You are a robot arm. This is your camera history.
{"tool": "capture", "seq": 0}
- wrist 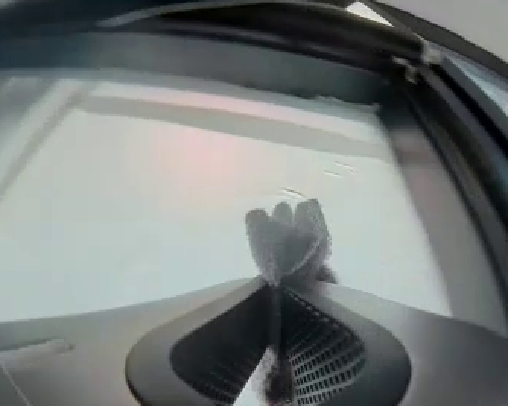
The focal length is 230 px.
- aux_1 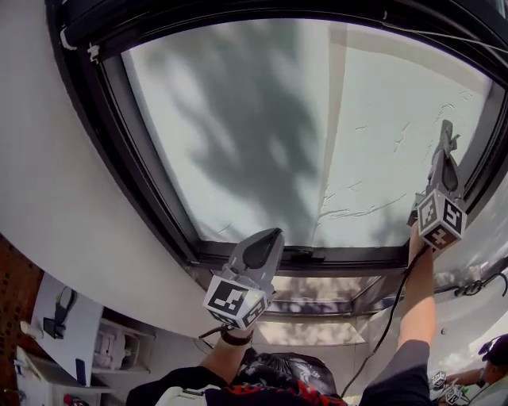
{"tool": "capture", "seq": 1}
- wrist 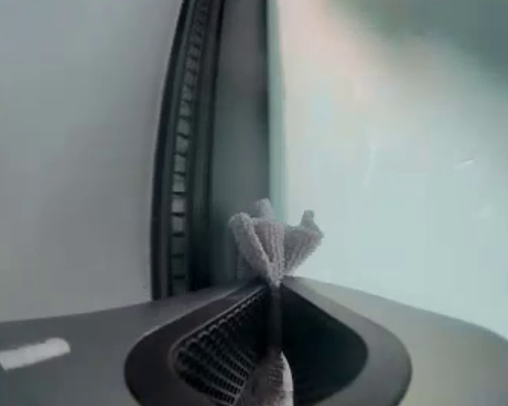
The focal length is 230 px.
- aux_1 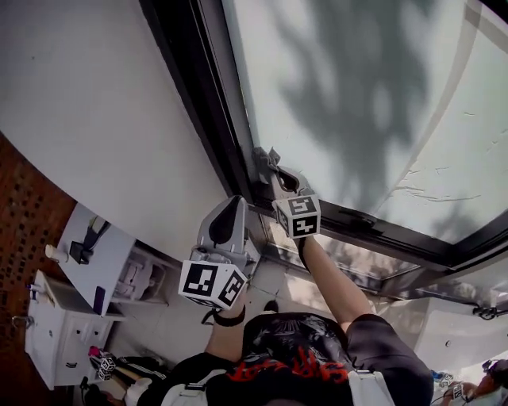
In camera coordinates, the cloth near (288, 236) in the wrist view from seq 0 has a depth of 11 cm.
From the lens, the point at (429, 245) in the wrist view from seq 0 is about 17 cm away.
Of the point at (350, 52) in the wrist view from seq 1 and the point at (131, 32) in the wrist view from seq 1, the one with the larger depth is the point at (131, 32) in the wrist view from seq 1.
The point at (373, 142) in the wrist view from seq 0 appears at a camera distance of 24 cm.
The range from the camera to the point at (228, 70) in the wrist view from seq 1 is 19 cm.
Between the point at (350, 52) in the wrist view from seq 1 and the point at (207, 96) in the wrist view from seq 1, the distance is 12 cm.
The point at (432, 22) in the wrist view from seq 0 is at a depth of 70 cm.
